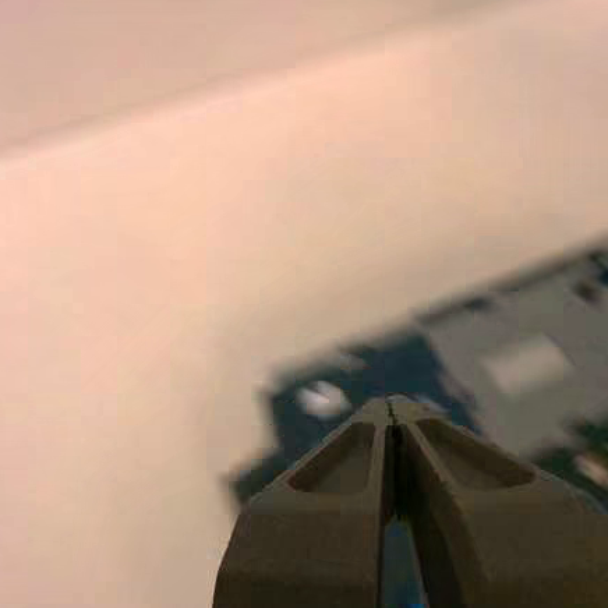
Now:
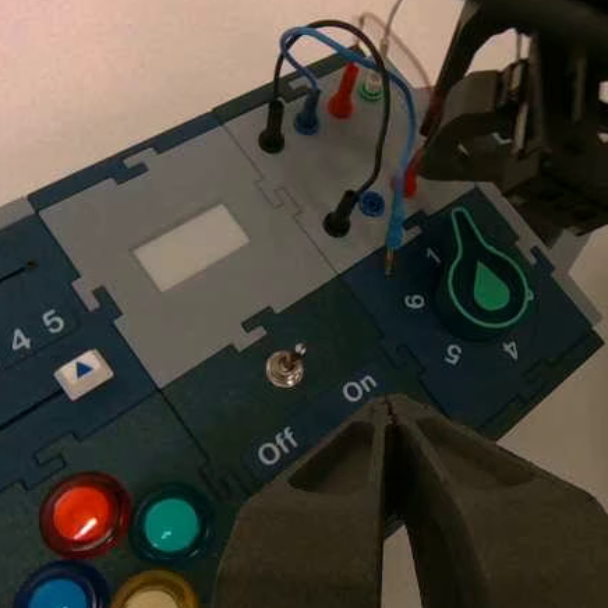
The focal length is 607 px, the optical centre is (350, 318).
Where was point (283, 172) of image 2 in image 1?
[592, 313]
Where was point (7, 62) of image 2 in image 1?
[368, 215]
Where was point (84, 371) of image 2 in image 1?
hidden
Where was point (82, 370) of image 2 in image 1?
hidden
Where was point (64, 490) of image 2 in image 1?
hidden
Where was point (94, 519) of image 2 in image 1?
hidden
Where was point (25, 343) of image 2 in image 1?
hidden
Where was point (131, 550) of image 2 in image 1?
hidden
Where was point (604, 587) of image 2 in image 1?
on the gripper
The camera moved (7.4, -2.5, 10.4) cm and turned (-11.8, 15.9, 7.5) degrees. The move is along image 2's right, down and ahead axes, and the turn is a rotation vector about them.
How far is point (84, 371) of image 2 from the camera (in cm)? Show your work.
In image 1: hidden, so can't triangulate
Depth: about 23.9 cm
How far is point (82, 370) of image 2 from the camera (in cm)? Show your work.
In image 1: hidden, so can't triangulate
Depth: about 23.9 cm
